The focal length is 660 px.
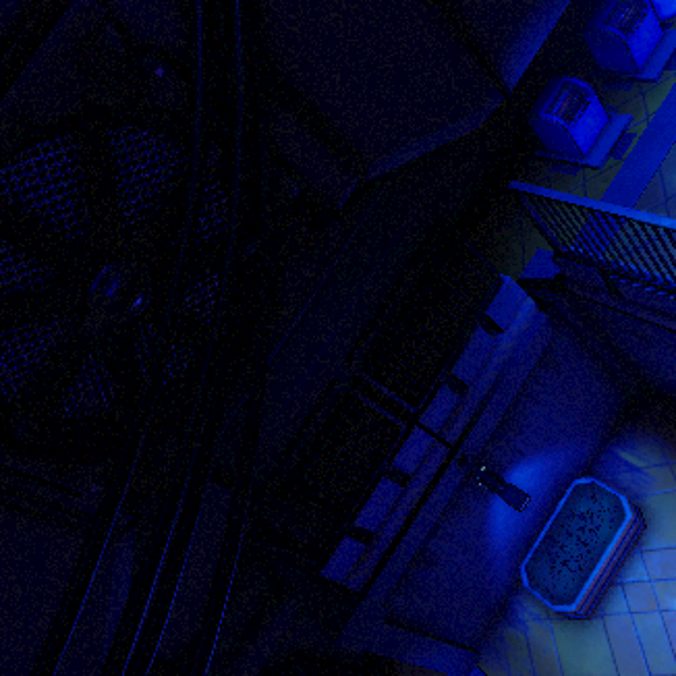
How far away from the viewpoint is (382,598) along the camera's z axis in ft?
36.3

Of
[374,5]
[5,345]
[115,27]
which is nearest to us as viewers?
[115,27]

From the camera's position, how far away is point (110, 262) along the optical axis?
6.26m

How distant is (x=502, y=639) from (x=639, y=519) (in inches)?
130

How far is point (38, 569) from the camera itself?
7.66 metres

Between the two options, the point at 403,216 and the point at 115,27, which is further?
the point at 403,216

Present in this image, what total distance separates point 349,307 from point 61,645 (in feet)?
25.4

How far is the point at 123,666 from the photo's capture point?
4.52 metres

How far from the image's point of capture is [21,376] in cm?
653

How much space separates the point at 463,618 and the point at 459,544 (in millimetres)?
1860

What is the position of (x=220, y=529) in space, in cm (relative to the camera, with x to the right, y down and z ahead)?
(-201, 303, 1130)

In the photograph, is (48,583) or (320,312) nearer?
(48,583)

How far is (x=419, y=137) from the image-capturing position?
8.60m

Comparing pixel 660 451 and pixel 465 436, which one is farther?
pixel 660 451

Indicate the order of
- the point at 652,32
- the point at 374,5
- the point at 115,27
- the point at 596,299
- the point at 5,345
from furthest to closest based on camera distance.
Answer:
the point at 652,32 → the point at 596,299 → the point at 374,5 → the point at 5,345 → the point at 115,27

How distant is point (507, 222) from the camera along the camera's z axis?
12.0 m

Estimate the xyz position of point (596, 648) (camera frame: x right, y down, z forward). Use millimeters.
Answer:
(4043, 4937, 13066)

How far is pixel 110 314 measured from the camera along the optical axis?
21.0 feet

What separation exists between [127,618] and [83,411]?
3.13 metres

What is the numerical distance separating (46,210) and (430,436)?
6.68m

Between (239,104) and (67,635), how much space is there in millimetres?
4451

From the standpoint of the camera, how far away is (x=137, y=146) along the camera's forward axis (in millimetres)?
6324

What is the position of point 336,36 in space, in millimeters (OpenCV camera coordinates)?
(-18, -3398, 7122)
